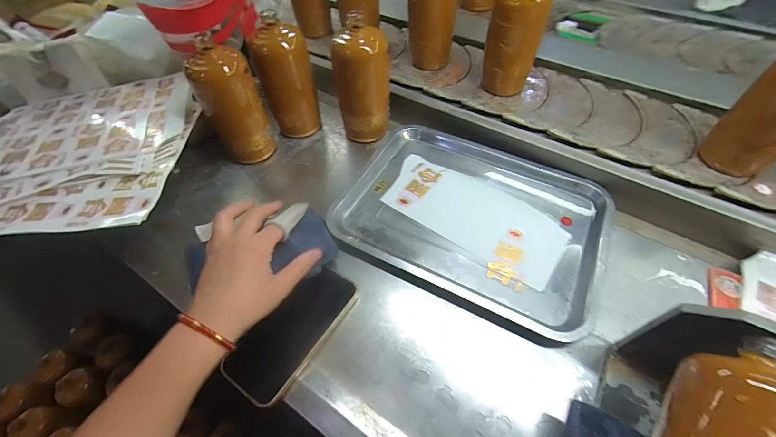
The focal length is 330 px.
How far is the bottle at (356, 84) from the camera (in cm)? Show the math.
Edge pixels: (354, 10), (369, 143)
Real span ≈ 20.8 cm
Apparent span = √((369 − 354)² + (143 − 10)²) = 134 px
Distance from the camera = focal length × real span ÷ apparent span = 330 × 20.8 ÷ 134 = 51.2 cm
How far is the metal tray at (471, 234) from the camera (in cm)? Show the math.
Edge pixels: (335, 203), (594, 326)
Real span ≈ 40.3 cm
Apparent span = √((594 − 335)² + (326 − 203)²) = 287 px
Distance from the camera = focal length × real span ÷ apparent span = 330 × 40.3 ÷ 287 = 46.3 cm
